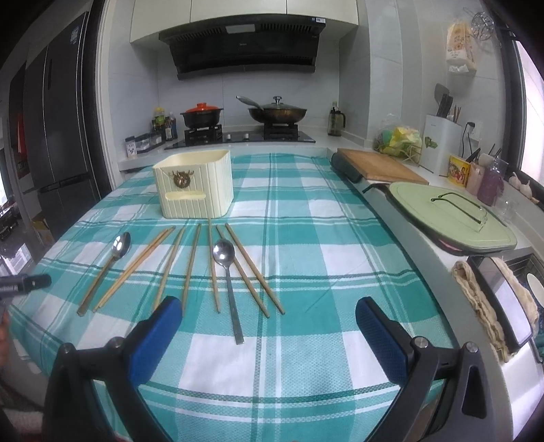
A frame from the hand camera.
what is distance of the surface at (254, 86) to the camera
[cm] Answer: around 119.5 centimeters
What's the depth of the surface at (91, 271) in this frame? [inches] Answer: around 11.1 inches
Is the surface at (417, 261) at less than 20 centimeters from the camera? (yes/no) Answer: no
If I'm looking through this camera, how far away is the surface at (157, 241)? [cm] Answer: around 36.8 centimeters
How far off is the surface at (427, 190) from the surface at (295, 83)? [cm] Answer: around 116.0 centimeters
